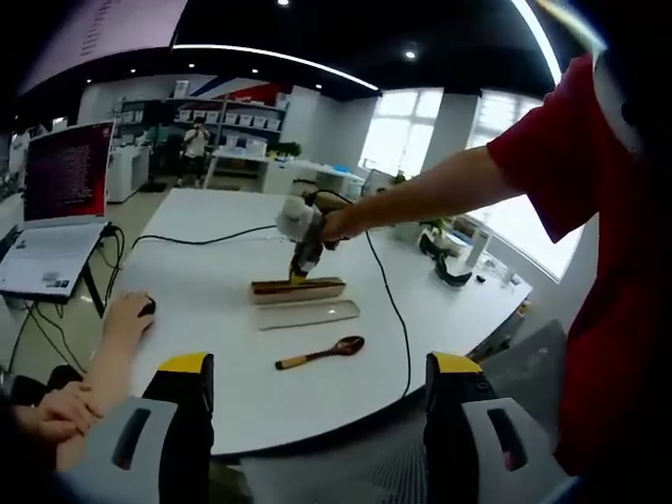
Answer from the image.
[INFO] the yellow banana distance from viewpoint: not found
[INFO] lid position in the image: (308, 314)
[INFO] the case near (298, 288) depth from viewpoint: 0.50 meters
